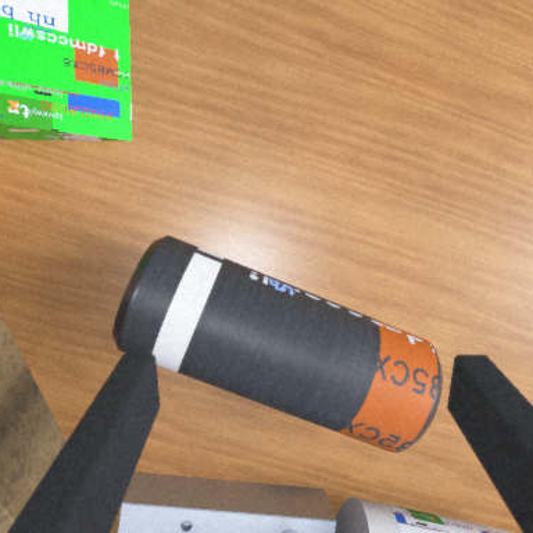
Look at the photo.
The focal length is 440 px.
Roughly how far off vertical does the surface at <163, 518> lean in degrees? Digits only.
90

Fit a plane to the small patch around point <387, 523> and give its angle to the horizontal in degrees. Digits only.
73

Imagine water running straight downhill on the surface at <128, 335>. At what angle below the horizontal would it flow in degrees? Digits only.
34

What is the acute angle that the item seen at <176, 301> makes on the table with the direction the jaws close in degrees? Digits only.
22

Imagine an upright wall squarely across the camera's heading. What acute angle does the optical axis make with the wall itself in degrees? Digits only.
5

